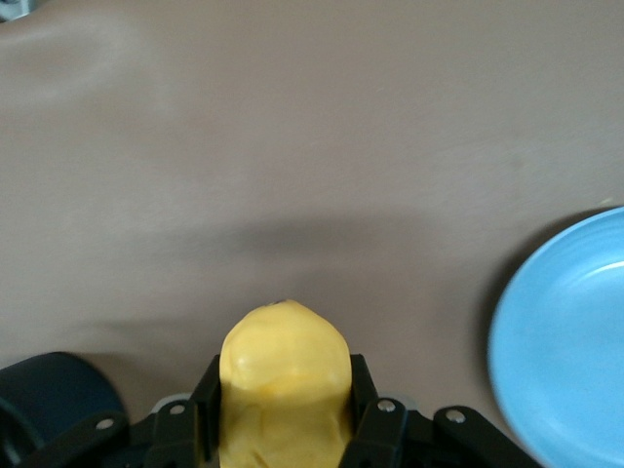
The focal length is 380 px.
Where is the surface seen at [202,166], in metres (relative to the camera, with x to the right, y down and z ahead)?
(-0.095, -0.059, 0.320)

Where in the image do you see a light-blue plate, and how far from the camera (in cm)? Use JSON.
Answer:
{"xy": [570, 341], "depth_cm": 25.4}

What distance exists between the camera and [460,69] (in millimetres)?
267

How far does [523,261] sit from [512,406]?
0.325ft

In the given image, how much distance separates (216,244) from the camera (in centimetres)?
32.1

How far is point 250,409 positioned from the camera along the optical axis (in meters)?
0.130

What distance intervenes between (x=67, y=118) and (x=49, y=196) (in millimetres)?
77

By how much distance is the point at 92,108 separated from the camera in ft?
1.119

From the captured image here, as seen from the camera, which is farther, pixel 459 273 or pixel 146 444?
pixel 459 273

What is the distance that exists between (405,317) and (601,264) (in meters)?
0.135

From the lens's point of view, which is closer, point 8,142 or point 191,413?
point 191,413

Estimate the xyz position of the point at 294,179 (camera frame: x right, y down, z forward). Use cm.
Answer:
(-1.6, -4.4, 30.1)

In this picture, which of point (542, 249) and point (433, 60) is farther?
point (433, 60)

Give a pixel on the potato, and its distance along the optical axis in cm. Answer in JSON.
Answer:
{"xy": [283, 375], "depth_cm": 13.2}

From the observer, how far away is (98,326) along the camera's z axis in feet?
1.168

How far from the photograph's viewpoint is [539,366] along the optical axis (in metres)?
0.258

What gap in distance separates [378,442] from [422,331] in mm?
206

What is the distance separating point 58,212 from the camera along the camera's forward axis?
0.358 meters

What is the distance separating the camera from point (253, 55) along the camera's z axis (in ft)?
0.991
